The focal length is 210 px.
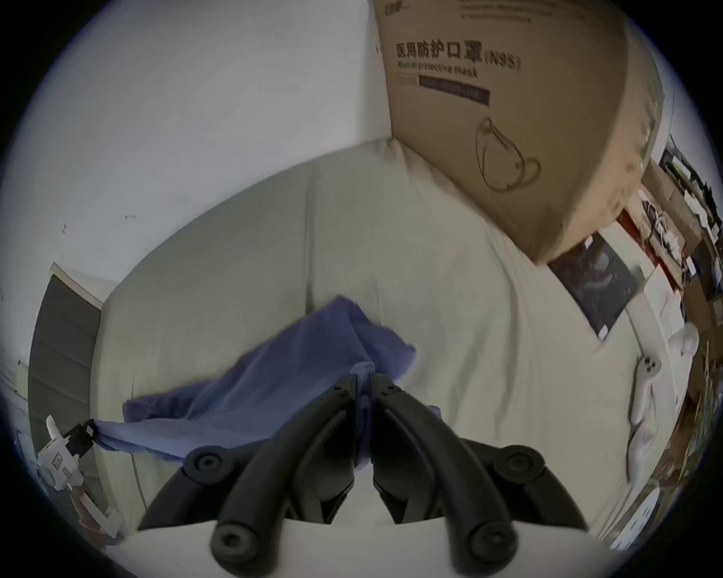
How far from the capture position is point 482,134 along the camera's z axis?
10.50 inches

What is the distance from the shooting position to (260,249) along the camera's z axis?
377 millimetres

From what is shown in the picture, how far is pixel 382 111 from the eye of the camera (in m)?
0.510

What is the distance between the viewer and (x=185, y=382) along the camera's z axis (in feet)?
0.849

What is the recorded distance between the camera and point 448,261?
0.982ft

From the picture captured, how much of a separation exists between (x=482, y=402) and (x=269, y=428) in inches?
10.15

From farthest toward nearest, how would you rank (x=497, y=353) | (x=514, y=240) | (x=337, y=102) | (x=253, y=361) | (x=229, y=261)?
(x=337, y=102)
(x=229, y=261)
(x=514, y=240)
(x=253, y=361)
(x=497, y=353)

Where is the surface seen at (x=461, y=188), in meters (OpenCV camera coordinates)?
(0.212, -0.214, 0.390)

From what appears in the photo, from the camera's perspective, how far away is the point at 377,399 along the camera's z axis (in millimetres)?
80

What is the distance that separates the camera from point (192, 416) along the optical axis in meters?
0.226

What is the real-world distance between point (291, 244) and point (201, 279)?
220mm

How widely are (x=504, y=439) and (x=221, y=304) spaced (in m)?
0.463

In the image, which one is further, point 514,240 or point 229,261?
point 229,261

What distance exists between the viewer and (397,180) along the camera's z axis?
16.76 inches

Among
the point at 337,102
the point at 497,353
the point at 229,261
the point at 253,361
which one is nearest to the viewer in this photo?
the point at 497,353

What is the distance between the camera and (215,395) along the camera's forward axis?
24.1 centimetres

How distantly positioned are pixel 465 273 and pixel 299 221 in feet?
1.029

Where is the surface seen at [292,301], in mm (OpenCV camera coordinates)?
(-101, 17, 304)

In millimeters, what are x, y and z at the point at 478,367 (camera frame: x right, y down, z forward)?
(138, 92, 218)

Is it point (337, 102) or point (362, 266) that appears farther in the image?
point (337, 102)

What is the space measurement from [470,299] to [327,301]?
0.645 feet

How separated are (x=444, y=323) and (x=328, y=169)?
0.467m
